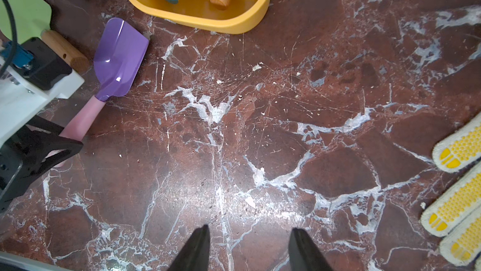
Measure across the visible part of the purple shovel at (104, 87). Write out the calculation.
Real size ~ 15.2 cm
Opposite edges: (85, 133), (130, 26)
Apparent size = sqrt((130 - 85)**2 + (133 - 26)**2) = 116 px
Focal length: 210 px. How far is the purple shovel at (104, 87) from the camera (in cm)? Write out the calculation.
Distance = focal length * real size / apparent size = 210 * 15.2 / 116 = 27.5 cm
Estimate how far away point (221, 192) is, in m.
0.278
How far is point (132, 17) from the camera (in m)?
0.286
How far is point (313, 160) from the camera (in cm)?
25.6
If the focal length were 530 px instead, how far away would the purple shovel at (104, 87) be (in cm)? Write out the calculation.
Distance = focal length * real size / apparent size = 530 * 15.2 / 116 = 69.4 cm
